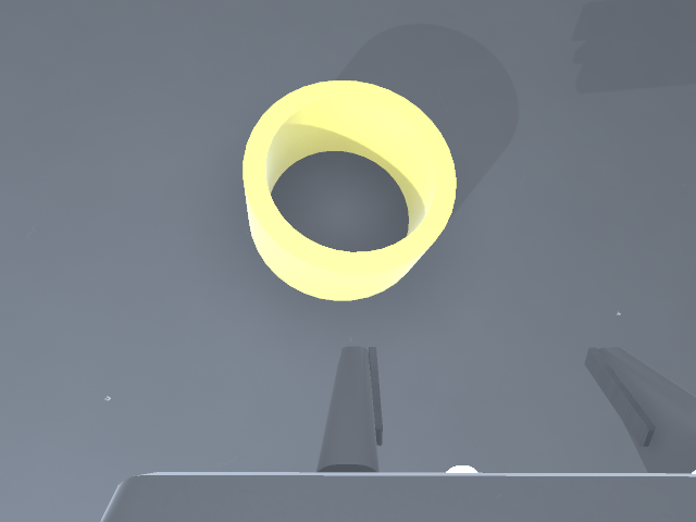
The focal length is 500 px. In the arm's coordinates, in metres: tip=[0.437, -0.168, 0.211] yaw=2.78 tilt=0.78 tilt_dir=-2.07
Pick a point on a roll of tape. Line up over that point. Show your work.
Roll of tape: at (369, 136)
Going straight down, the gripper lands at: (380, 387)
Error right in the picture ≈ -0.008 m
Error up in the picture ≈ 0.125 m
Picture right, in the arm's axes = (cos(yaw), sin(yaw)) = (cos(2.78), sin(2.78)) = (-0.935, 0.354)
Picture up, in the arm's axes = (-sin(yaw), cos(yaw)) = (-0.354, -0.935)
Move = error right · picture right + error up · picture up = -0.008 · (-0.935, 0.354) + 0.125 · (-0.354, -0.935) = (-0.037, -0.120) m
Target = tip + move = (0.437, -0.168) + (-0.037, -0.120) = (0.400, -0.288) m
Distance to move = √((-0.037)² + (-0.120)²) = 0.126 m
Lined up to begin with (within 0.02 m)? 0.126 ≥ 0.02, so no
